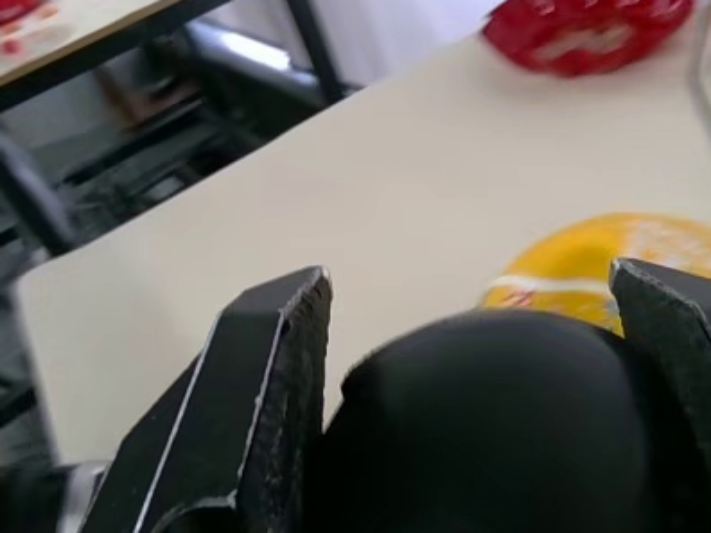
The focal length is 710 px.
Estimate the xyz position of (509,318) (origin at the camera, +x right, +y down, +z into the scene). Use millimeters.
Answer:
(19, 6, 85)

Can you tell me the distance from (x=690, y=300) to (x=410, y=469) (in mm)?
34

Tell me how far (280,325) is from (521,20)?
0.852 m

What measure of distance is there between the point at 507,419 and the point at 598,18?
2.819ft

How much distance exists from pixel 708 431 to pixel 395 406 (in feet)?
0.105

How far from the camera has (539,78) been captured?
0.762 m

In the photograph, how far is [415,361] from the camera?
3.21 inches

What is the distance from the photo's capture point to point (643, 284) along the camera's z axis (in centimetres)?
8.4

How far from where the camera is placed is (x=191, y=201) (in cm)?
83.5

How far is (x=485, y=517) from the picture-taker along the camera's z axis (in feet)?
0.215

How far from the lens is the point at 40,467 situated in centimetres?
35.8

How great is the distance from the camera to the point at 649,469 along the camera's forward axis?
67 millimetres

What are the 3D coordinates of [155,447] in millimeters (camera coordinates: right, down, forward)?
(-18, 16, 64)

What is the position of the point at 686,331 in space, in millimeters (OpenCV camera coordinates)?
(35, 7, 72)

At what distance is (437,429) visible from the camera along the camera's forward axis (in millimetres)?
73

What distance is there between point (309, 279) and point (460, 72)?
0.800 m

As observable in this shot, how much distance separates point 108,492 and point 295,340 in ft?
0.079

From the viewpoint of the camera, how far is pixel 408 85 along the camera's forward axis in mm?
866
